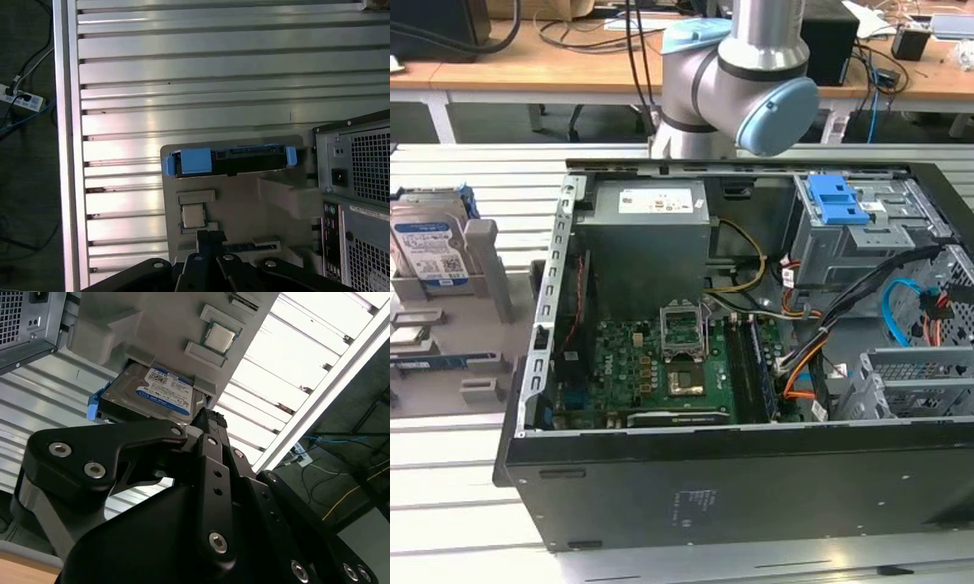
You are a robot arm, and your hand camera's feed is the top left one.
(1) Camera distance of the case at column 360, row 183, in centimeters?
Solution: 29.3 centimeters
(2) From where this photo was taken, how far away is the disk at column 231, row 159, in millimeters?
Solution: 215 millimeters
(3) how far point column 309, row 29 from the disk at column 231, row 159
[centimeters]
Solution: 30.2 centimeters
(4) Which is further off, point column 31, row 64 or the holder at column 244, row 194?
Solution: point column 31, row 64
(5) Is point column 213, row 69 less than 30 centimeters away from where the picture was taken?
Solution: no
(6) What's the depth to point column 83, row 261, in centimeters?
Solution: 35.9 centimeters
